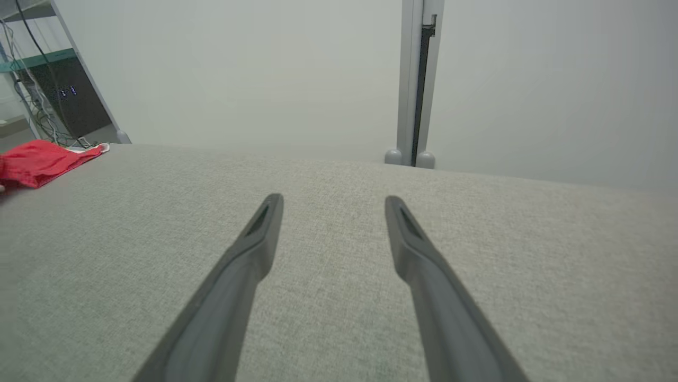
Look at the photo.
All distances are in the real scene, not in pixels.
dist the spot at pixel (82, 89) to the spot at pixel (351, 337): 235 centimetres
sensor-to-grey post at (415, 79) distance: 50 centimetres
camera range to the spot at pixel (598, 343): 13 centimetres
